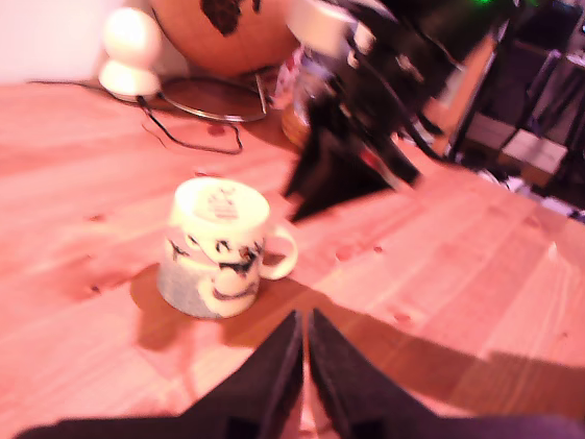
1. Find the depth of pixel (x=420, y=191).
~0.668 metres
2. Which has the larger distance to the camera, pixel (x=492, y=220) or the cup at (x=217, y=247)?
Pixel (x=492, y=220)
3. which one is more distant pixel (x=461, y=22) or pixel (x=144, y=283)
Pixel (x=144, y=283)
